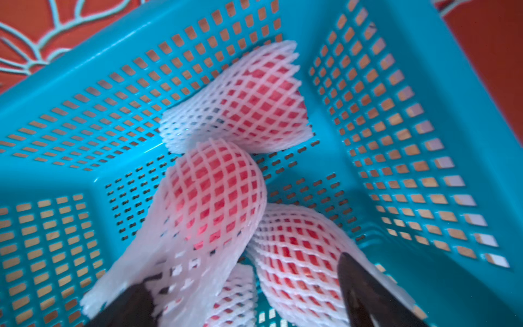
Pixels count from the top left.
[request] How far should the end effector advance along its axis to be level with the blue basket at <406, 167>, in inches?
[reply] 1.9 in.
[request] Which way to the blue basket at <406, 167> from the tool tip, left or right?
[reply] Right, judging by the image.
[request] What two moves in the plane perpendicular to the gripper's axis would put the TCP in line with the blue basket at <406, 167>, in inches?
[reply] Go 4.0 in to the right and 1.1 in up.
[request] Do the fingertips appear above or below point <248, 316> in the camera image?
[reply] In the camera image, the fingertips are above point <248, 316>.
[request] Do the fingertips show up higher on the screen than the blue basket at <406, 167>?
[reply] No.
